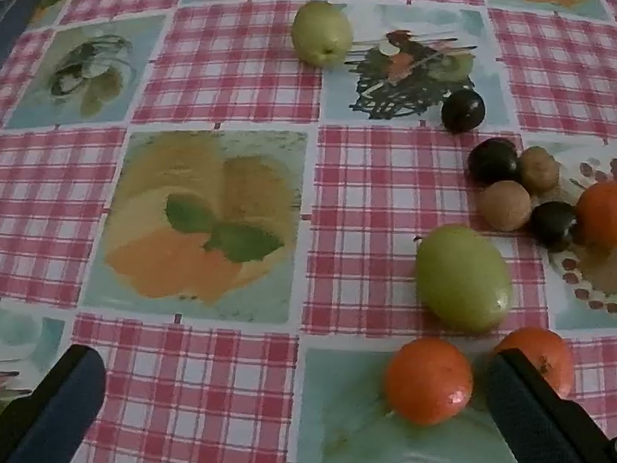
What's the actual width across the smaller green fruit located at <320, 33>? Answer: 3.9 cm.
Does the large green fruit located at <463, 278> or the checked tablecloth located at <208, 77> sit farther from the camera? Answer: The checked tablecloth.
Measure the large green fruit located at <463, 278> to the checked tablecloth, straight line. Answer: 21.2 cm.
